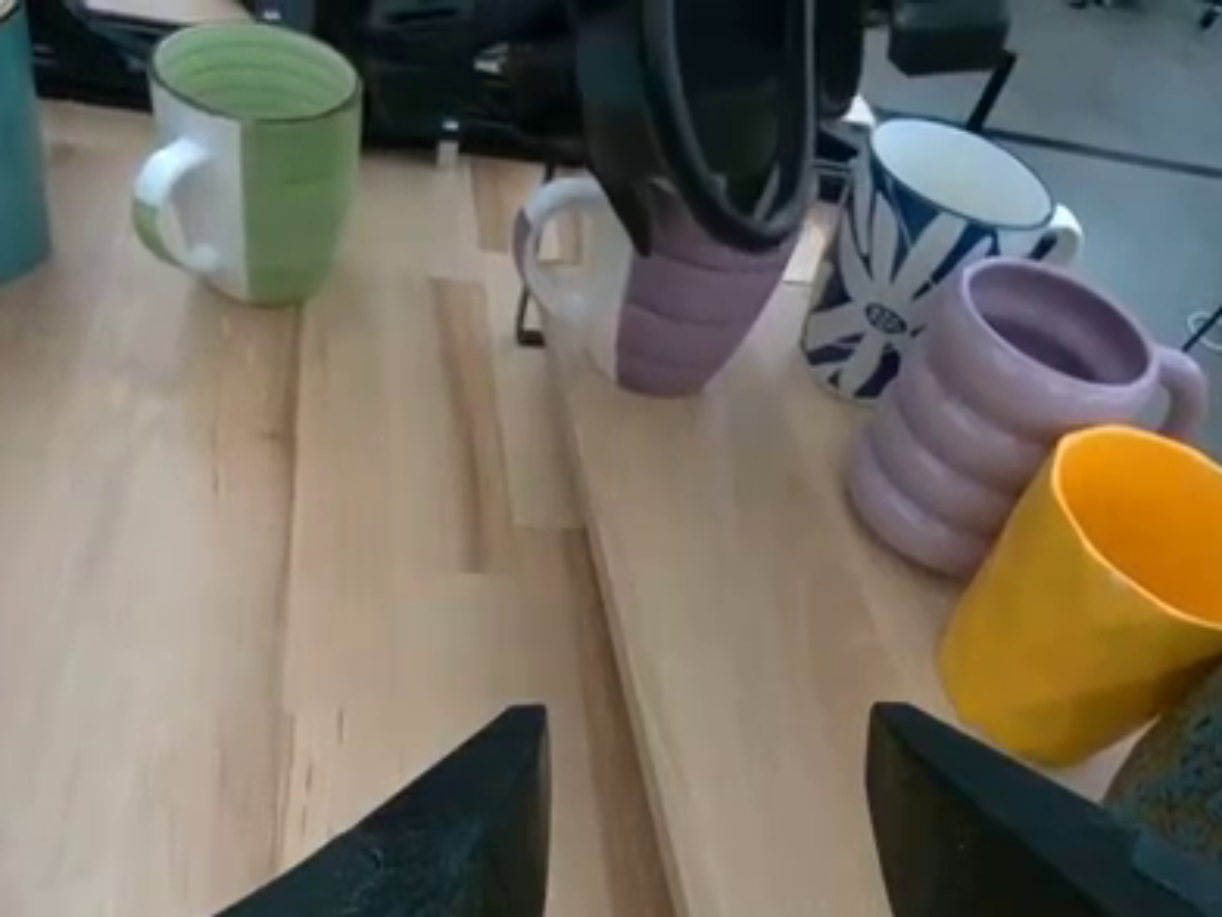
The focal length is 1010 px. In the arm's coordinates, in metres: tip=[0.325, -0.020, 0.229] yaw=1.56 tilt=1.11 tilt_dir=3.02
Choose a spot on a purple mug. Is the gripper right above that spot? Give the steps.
Purple mug: at (690, 304)
Spot straight below the gripper: below the picture
Offset right in the picture: about 0.044 m
Offset up in the picture: about 0.287 m
Picture right, in the arm's axes = (cos(yaw), sin(yaw)) = (cos(1.56), sin(1.56)) = (0.011, 1.000)
Picture up, in the arm's axes = (-sin(yaw), cos(yaw)) = (-1.000, 0.011)
Move = offset right * picture right + offset up * picture up = 0.044 * (0.011, 1.000) + 0.287 * (-1.000, 0.011) = (-0.287, 0.047) m
New position = tip + move = (0.325, -0.020) + (-0.287, 0.047) = (0.038, 0.027) m
Distance to move = sqrt((-0.287)^2 + 0.047^2) = 0.291 m
Lined up (within 0.02 m)? 0.291 >= 0.02, so no
